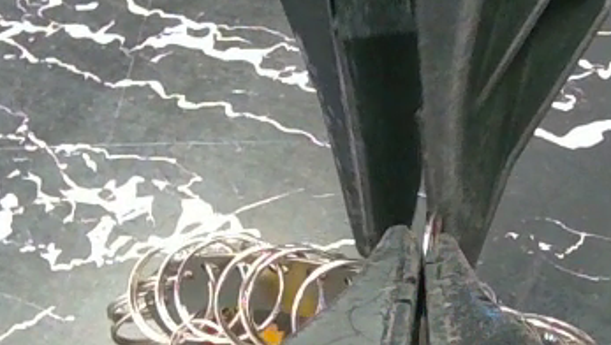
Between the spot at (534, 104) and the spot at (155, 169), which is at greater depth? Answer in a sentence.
That's the spot at (155, 169).
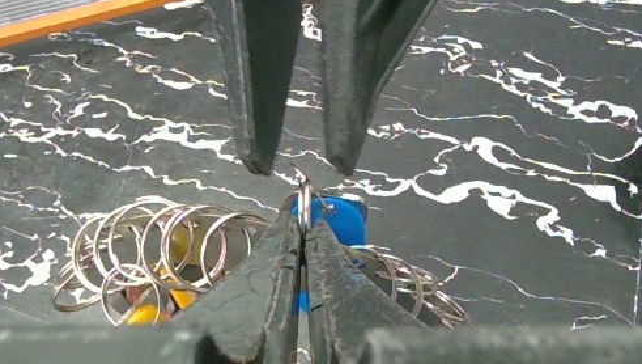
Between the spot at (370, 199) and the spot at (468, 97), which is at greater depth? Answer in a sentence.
That's the spot at (468, 97).
